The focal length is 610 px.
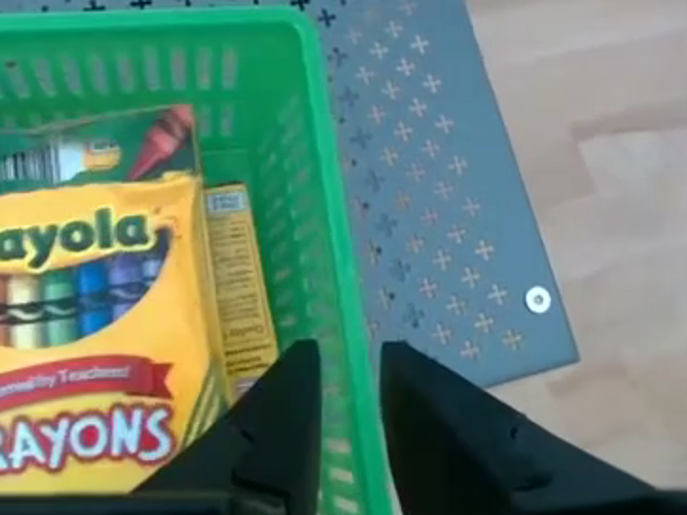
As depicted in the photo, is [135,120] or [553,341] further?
[553,341]

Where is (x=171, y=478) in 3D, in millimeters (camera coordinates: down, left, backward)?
(22, 17, -60)

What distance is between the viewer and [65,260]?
5.59 inches

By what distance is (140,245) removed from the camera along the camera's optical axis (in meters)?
0.15

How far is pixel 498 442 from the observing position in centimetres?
7.0

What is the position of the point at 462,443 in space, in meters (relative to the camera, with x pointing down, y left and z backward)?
(0.021, -0.013, -0.070)

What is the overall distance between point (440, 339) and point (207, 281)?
3.43 inches

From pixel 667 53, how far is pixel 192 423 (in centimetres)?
42.7

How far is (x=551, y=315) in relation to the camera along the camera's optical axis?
8.51 inches

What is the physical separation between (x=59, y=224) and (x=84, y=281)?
0.052 feet

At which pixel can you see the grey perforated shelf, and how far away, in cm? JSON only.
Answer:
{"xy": [445, 133], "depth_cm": 22.0}

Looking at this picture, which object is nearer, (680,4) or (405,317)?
(405,317)

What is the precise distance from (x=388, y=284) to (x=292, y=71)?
7.7cm

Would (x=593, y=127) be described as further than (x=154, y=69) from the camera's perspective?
Yes

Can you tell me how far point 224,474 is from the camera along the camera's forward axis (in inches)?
2.41

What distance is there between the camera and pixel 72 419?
0.13 meters

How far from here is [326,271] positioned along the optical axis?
148 mm

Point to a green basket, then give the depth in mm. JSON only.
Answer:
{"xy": [65, 48], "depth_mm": 145}

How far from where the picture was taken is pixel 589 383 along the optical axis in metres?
0.37
